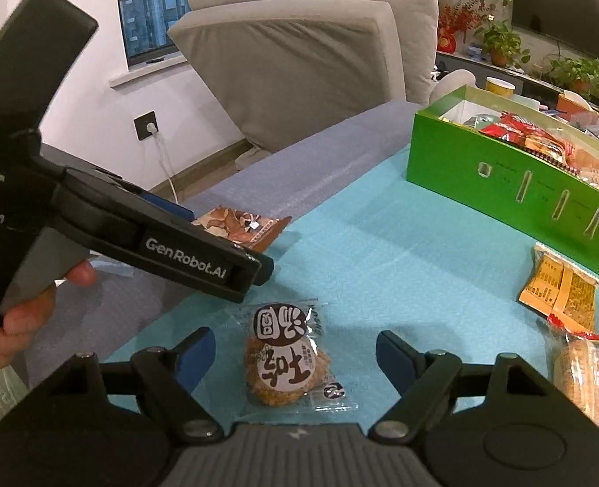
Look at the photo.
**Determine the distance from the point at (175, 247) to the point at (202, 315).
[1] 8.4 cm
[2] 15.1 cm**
1

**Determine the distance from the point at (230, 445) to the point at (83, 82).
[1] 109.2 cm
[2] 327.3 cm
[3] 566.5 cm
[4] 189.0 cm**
1

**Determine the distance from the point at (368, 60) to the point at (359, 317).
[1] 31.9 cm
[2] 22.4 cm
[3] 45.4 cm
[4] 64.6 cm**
3

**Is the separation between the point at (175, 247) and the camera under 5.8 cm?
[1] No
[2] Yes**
1

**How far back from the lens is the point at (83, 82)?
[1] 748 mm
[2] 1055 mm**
1

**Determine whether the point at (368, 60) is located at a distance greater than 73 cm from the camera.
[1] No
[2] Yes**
1

